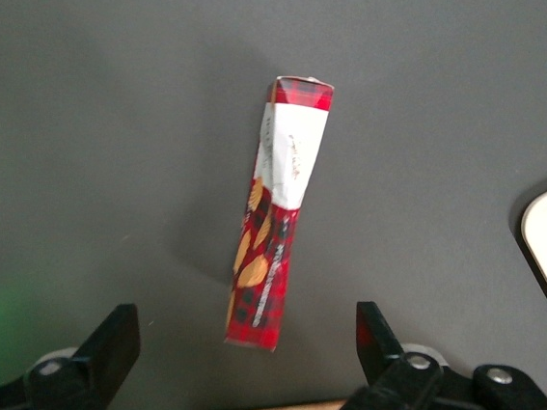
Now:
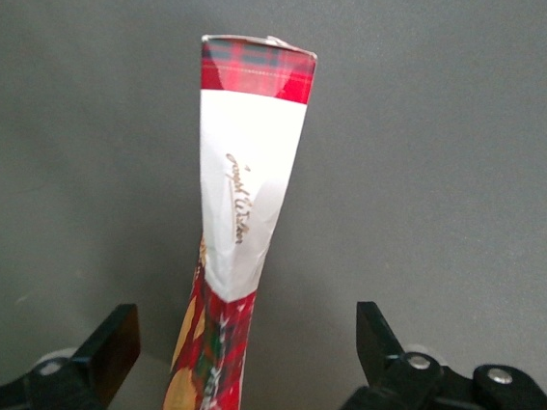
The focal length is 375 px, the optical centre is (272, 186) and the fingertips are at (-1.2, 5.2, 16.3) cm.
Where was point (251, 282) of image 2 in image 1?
[298, 202]
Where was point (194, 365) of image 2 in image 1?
[264, 251]
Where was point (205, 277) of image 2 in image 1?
[271, 202]
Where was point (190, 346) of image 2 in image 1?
[253, 252]
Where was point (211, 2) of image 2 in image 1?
[260, 45]
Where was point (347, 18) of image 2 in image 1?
[345, 57]
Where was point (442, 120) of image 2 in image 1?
[403, 121]
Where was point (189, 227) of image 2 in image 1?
[241, 188]
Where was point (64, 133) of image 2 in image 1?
[159, 126]
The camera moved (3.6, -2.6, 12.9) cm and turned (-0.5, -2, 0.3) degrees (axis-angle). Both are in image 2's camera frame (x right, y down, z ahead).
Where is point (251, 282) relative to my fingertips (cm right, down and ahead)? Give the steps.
Same point in image 1: (298, 202)
Lens distortion: small
With the camera's turn undone = (298, 202) rotated by (0.5, 2, -0.3) degrees = (311, 199)
Parallax in y = 199 - 282 = -83 px
Pixels from centre = 199 - 186 = 13 px
Depth = (focal length × move down - pixels from centre × move ahead) / parallax = (375 × (-2.6) - 13 × 12.9) / (-83) = (-975 - 167.7) / (-83) = -1142.7 / (-83) = 13.8 cm
Right of the camera = (x - centre x) × depth / focal length = (251 - 272) × 13.8 / 375 = -0.8 cm
Down from the camera = (y - centre y) × depth / focal length = (282 - 186) × 13.8 / 375 = 3.5 cm
From the fingertips = (right, down, depth) - fingertips = (-0.8, 3.5, 13.8) - (-1.2, 5.2, 16.3) = (0.4, -1.7, -2.5) cm
If I closed now, would that point be between the fingertips? no
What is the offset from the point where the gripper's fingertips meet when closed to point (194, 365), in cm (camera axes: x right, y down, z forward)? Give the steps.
Same point in image 1: (264, 251)
Lens distortion: small
With the camera's turn undone = (264, 251) rotated by (0.5, 2, -0.3) degrees = (277, 248)
Parallax in y = 248 - 365 = -117 px
Pixels from centre = 248 - 186 = 62 px
Depth = (focal length × move down - pixels from centre × move ahead) / parallax = (375 × (-2.6) - 62 × 12.9) / (-117) = (-975 - 799.8) / (-117) = -1774.8 / (-117) = 15.2 cm
Right of the camera = (x - centre x) × depth / focal length = (194 - 272) × 15.2 / 375 = -3.2 cm
Down from the camera = (y - centre y) × depth / focal length = (365 - 186) × 15.2 / 375 = 7.3 cm
From the fingertips = (right, down, depth) - fingertips = (-3.2, 7.3, 15.2) - (-1.2, 5.2, 16.3) = (-2.0, 2.1, -1.1) cm
If I closed now, would that point be between the fingertips? no
